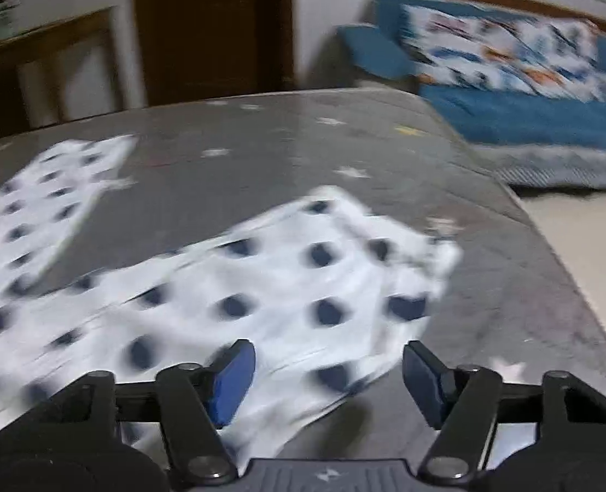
How far off is point <21, 319> from whoever took this picture? Report lengths in metres.
0.197m
is point <268, 396> further away than 0.32m from cam
no
How far off is point <222, 36> from point <117, 253>? Report lengths in metres.
2.211m
Where along the depth axis is point <222, 36>, counting from the camera? Report lengths in metres.
2.094m
